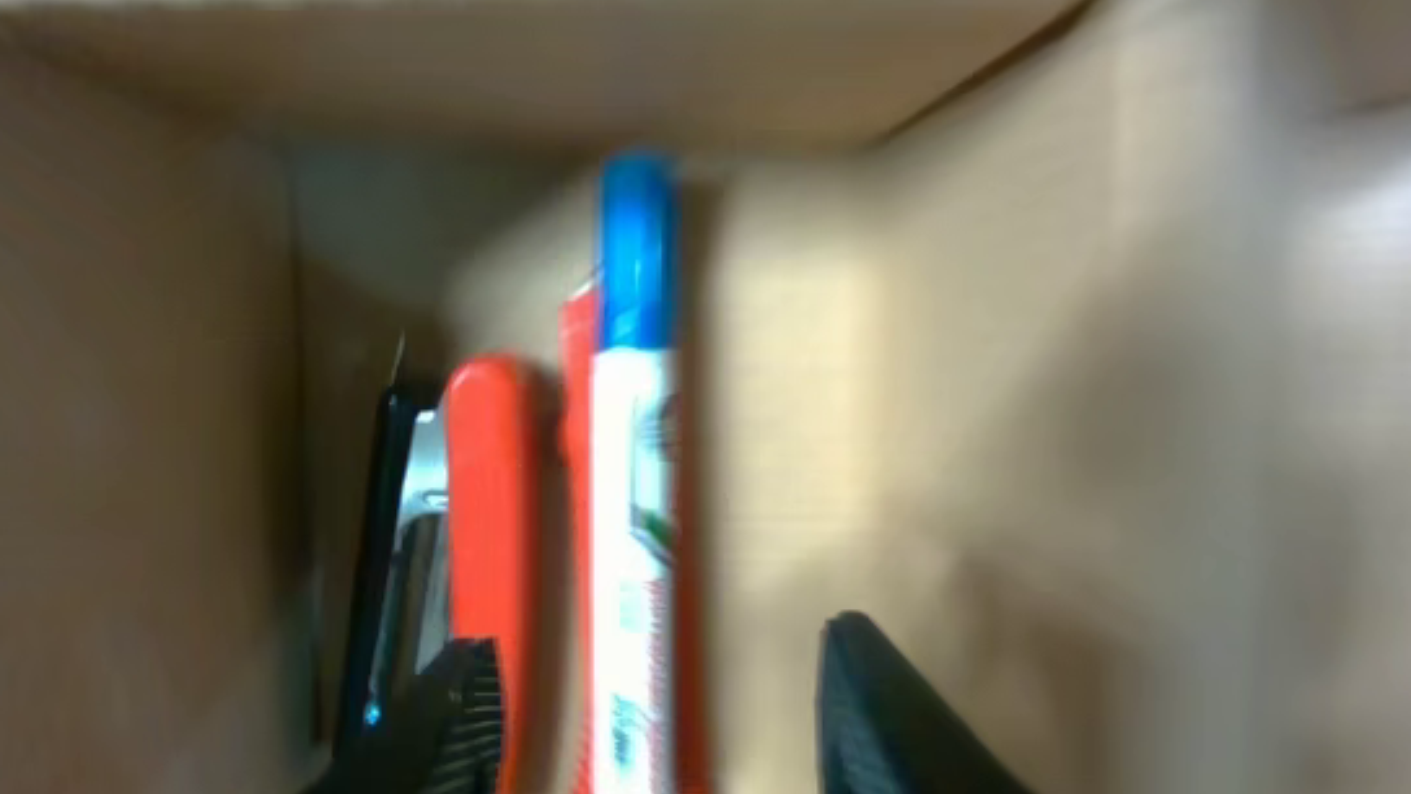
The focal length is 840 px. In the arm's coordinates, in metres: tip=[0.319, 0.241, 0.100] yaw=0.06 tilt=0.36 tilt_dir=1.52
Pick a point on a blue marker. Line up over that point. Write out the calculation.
Blue marker: at (631, 385)
Going straight down, the gripper lands at: (618, 535)
Gap right in the picture ≈ 0.003 m
Gap up in the picture ≈ 0.031 m
Picture right, in the arm's axes = (cos(yaw), sin(yaw)) = (cos(0.06), sin(0.06)) = (0.998, 0.060)
Picture up, in the arm's axes = (-sin(yaw), cos(yaw)) = (-0.060, 0.998)
Move = gap right * picture right + gap up * picture up = 0.003 * (0.998, 0.060) + 0.031 * (-0.060, 0.998) = (0.001, 0.031) m
Target = tip + move = (0.319, 0.241) + (0.001, 0.031) = (0.320, 0.272) m
Distance to move = sqrt(0.001^2 + 0.031^2) = 0.031 m
Already lined up (within 0.02 m)? 0.031 >= 0.02, so no
